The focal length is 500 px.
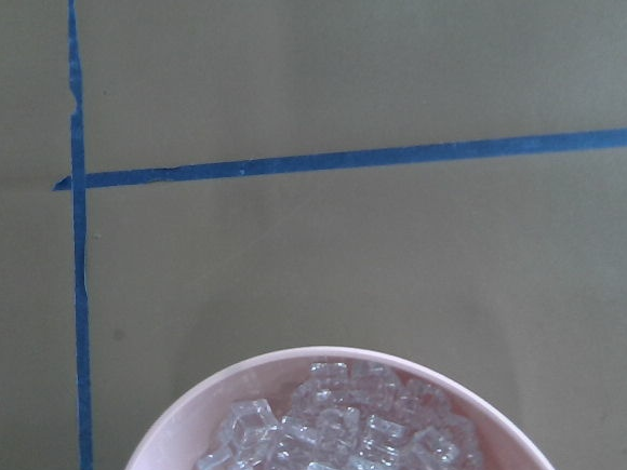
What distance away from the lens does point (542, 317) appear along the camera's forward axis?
0.927 feet

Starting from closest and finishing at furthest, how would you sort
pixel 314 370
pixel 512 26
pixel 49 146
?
pixel 314 370, pixel 512 26, pixel 49 146

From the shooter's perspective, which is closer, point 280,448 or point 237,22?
point 280,448

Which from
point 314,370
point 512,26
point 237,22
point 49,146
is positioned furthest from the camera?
point 49,146

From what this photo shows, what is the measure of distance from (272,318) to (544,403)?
16.4cm

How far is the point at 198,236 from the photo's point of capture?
318 millimetres

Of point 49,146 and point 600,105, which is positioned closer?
point 600,105

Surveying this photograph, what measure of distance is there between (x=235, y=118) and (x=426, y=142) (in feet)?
0.39

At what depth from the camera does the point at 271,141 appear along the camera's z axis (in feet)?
1.02

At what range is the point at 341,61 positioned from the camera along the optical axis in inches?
12.00

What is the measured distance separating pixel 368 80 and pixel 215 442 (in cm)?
22.5

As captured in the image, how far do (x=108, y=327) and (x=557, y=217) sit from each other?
0.28 metres

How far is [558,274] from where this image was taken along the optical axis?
0.28 meters

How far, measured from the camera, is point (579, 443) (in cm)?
27.8

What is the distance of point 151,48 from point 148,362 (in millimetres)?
205

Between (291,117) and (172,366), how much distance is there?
175mm

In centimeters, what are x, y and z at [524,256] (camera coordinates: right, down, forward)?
(12.0, 1.2, 28.4)

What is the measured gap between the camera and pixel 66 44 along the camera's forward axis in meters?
0.34

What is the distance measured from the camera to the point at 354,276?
0.30 meters

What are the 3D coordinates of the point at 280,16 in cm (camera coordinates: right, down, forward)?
(-2.1, -13.6, 31.2)

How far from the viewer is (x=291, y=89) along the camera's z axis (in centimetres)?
31.0

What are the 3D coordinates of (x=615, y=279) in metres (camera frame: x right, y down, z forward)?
(0.167, 0.024, 0.276)
